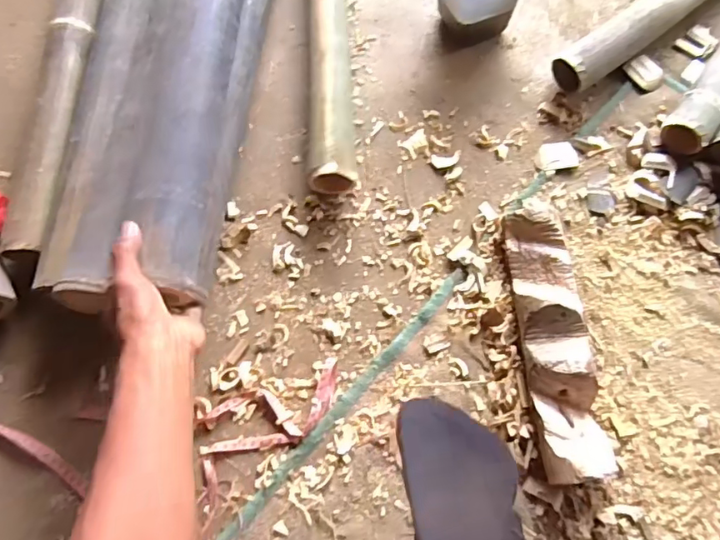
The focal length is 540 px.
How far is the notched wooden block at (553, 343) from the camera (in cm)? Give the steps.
Endpoints: (525, 204), (583, 483)
Actual size ≈ 33.2 cm
Apparent size = √((583 - 525)² + (483 - 204)²) = 285 px
Distance = focal length · actual size / apparent size = 540 · 33.2 / 285 = 62.9 cm
